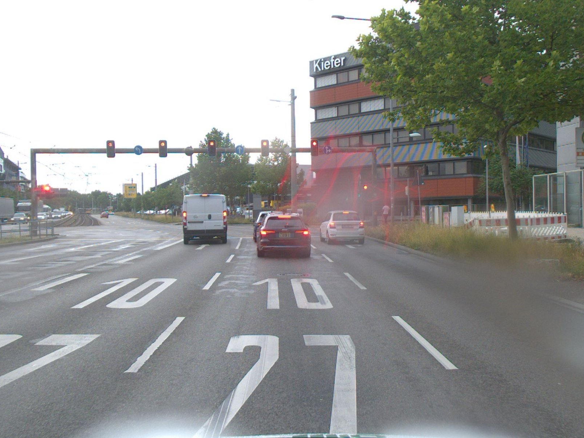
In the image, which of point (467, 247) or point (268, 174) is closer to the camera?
point (467, 247)

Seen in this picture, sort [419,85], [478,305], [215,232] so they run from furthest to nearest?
[215,232]
[419,85]
[478,305]

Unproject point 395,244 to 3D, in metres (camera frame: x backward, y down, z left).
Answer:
(-24.43, 0.99, -4.30)

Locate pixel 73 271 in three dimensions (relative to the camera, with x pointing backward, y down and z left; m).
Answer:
(-14.81, 1.24, 5.43)

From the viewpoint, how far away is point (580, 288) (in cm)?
1120

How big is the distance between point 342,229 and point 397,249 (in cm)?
431

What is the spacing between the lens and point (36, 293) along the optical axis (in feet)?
35.9

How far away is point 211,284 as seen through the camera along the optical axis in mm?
12160

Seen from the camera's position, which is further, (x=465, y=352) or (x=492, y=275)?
(x=492, y=275)

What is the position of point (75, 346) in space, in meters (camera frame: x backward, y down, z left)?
(-6.74, 1.38, 2.44)

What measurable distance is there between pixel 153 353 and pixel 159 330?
1.19m

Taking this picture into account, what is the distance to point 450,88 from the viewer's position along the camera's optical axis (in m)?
14.6

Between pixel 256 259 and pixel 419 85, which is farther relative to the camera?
pixel 256 259

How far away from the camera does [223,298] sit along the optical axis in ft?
33.9

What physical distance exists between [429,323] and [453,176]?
192 ft

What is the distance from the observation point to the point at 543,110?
15091 mm

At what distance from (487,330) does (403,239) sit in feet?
54.7

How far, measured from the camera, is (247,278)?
13.3 meters

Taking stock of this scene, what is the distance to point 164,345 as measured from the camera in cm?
677

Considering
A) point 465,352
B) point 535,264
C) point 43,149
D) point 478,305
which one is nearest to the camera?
point 465,352

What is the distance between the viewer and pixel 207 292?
11.0m

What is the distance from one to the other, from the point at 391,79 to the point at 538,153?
65755 mm

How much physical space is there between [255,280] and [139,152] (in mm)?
27399
